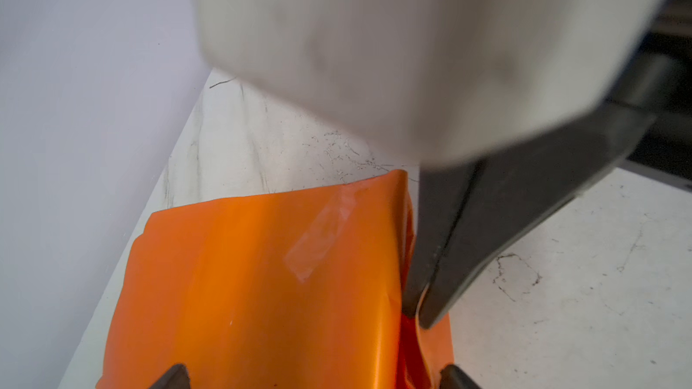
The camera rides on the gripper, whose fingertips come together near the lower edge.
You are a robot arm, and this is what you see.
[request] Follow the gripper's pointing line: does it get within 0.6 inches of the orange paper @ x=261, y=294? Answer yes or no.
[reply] No.
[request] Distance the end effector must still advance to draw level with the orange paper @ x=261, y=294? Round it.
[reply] Roughly 5 centimetres.
